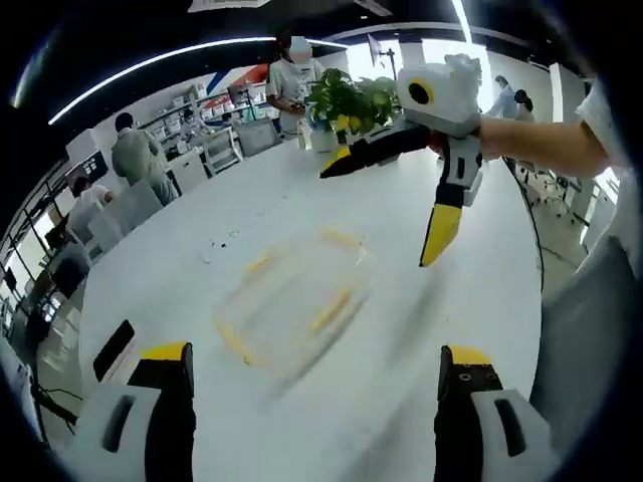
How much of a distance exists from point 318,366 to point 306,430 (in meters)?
0.078

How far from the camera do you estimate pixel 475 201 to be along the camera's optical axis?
1.349 ft

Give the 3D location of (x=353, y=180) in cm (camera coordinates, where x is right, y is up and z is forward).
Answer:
(9.7, 19.3, 58.0)

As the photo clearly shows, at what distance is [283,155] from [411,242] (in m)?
0.828

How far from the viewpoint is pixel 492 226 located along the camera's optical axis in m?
0.334

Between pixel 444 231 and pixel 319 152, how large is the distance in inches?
31.57

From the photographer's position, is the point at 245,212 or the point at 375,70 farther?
the point at 375,70

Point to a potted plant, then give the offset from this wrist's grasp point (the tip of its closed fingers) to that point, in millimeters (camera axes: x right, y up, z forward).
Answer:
(351,99), offset (102, 508, 413)

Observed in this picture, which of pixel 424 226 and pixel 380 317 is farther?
pixel 424 226

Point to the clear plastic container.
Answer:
[296, 296]

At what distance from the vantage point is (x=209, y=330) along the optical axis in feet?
0.868

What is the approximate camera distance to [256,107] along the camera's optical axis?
11.036ft

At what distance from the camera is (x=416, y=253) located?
321 mm

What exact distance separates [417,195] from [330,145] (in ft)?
1.547

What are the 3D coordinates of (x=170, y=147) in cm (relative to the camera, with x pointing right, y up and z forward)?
(-352.3, 239.1, 370.3)

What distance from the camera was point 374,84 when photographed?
20.24 inches

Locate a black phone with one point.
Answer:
[113,349]

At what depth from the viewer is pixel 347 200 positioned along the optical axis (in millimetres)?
487

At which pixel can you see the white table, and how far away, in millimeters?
(402, 332), 225 millimeters

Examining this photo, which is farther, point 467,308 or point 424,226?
point 424,226

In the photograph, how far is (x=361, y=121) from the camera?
22.28 inches
